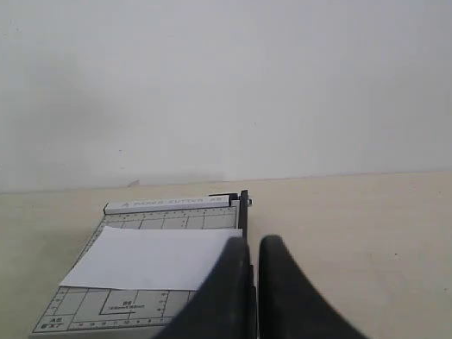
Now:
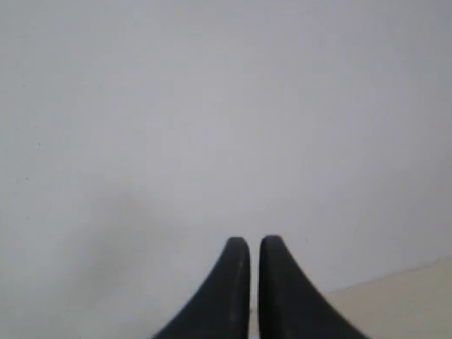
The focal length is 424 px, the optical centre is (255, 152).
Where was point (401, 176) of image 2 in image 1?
[367, 79]
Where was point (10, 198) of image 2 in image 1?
out of view
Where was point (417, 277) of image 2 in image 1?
[350, 180]
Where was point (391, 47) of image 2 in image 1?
out of view
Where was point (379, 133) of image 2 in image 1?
[361, 27]
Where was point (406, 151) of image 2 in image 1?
[381, 54]
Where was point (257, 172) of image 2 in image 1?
[223, 36]
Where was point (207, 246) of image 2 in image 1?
[152, 101]
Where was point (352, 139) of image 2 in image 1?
[332, 26]
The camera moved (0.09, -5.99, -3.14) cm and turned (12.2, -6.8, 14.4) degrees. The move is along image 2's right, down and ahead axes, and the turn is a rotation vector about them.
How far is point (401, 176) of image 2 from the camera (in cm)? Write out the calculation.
In image 1: (367, 79)
Lens distortion: small
With the camera's turn undone = (367, 79) rotated by (-12.2, 6.8, -14.4) degrees = (408, 136)
Disparity in y = 136 − 176 = -40 px
Pixels from centre = 136 − 152 = -16 px
Depth = (focal length × move down − pixels from centre × move ahead) / disparity = (424 × (-5.99) − (-16) × (-3.14)) / (-40) = (-2539.76 − 50.24) / (-40) = -2590 / (-40) = 64.8 cm
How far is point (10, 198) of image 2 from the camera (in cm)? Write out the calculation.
In image 1: out of view, so can't triangulate
Estimated depth ≈ 68.7 cm
